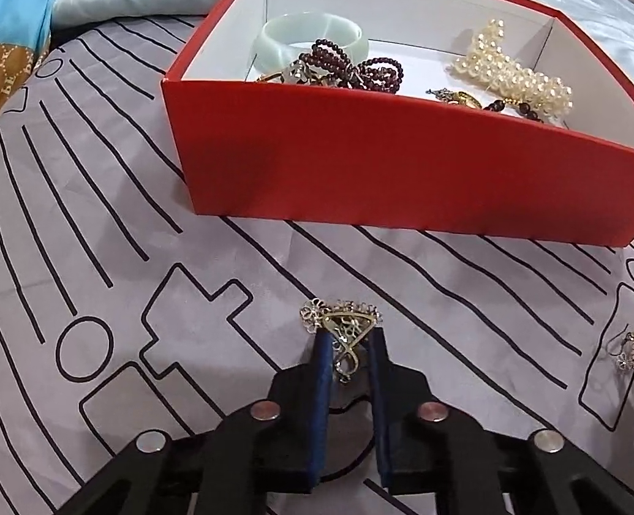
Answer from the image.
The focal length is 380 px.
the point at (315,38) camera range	0.23 m
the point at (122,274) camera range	0.14 m
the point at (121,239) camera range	0.14 m
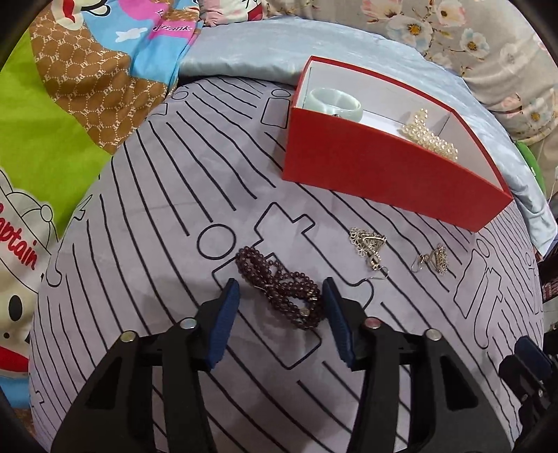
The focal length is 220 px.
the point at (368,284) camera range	0.13 m
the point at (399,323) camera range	0.12 m
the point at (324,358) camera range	0.11 m
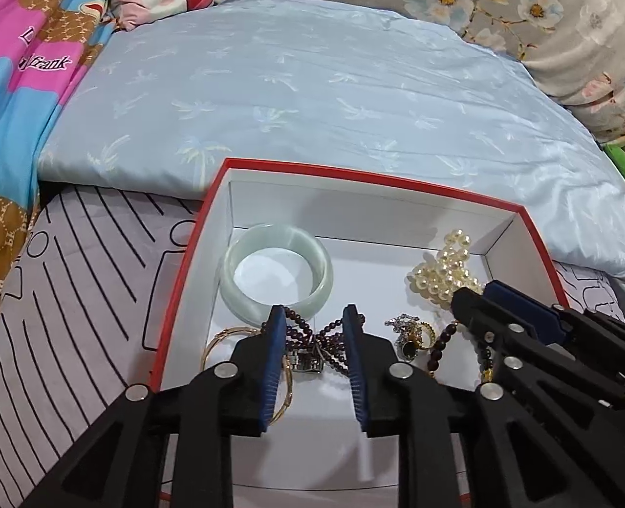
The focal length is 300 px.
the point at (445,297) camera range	0.20 m
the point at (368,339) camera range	0.10 m
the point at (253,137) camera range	0.23 m
